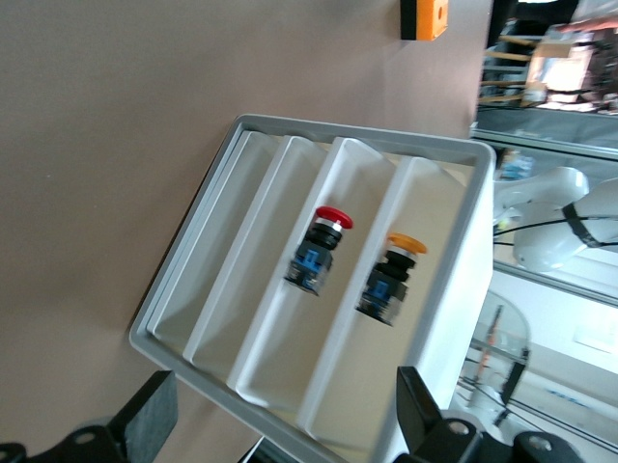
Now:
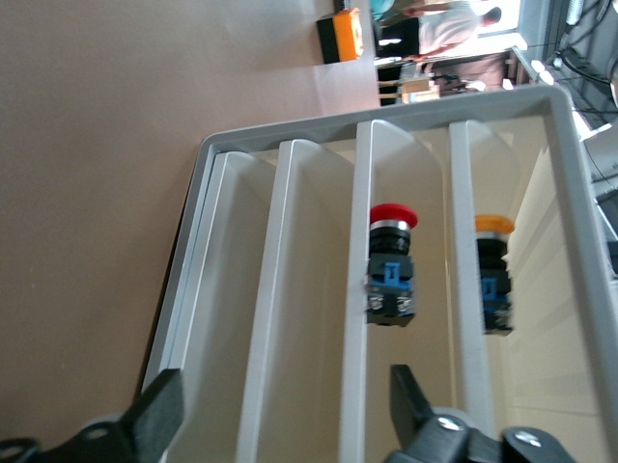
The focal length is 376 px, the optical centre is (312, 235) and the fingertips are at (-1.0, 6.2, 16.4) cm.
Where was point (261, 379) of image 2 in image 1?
[216, 299]
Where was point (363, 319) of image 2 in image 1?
[281, 283]
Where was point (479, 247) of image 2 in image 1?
[387, 258]
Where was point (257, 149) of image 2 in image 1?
[273, 133]
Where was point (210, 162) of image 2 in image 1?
[236, 136]
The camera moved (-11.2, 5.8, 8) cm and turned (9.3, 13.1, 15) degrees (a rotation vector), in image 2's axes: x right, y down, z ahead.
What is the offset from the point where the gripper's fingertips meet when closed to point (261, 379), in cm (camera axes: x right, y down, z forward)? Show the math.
Same point in image 1: (216, 299)
Lens distortion: small
Without the rotation = (216, 299) rotated by (-9.3, -13.1, -15) degrees = (142, 411)
Parallax in x = 142 - 261 = -119 px
Pixels from centre = 142 - 312 = -170 px
Depth = (focal length * move right - pixels from centre * move ahead) / parallax = (376 * (-11.2) - (-170) * 8) / (-119) = (-4211.2 - (-1360)) / (-119) = -2851.2 / (-119) = 24.0 cm
Right of the camera = (x - centre x) * depth / focal length = (261 - 312) * 24.0 / 376 = -3.3 cm
Down from the camera = (y - centre y) * depth / focal length = (379 - 235) * 24.0 / 376 = 9.2 cm
From the fingertips = (right, down, depth) - fingertips = (-3.3, 9.2, 24.0) - (-1.0, 6.2, 16.4) = (-2.3, 3.0, 7.6) cm
Would closing now pinch that exact spot? no
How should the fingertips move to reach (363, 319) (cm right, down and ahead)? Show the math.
Same point in image 1: (281, 283)
Lens distortion: small
Without the rotation = (281, 283) rotated by (-9.3, -13.1, -15) degrees = (213, 369)
Parallax in x = 213 - 363 = -150 px
Pixels from centre = 213 - 312 = -99 px
Depth = (focal length * move right - pixels from centre * move ahead) / parallax = (376 * (-11.2) - (-99) * 8) / (-150) = (-4211.2 - (-792)) / (-150) = -3419.2 / (-150) = 22.8 cm
Right of the camera = (x - centre x) * depth / focal length = (363 - 312) * 22.8 / 376 = 3.1 cm
Down from the camera = (y - centre y) * depth / focal length = (319 - 235) * 22.8 / 376 = 5.1 cm
From the fingertips = (right, down, depth) - fingertips = (3.1, 5.1, 22.8) - (-1.0, 6.2, 16.4) = (4.1, -1.1, 6.4) cm
Would closing now pinch that exact spot? no
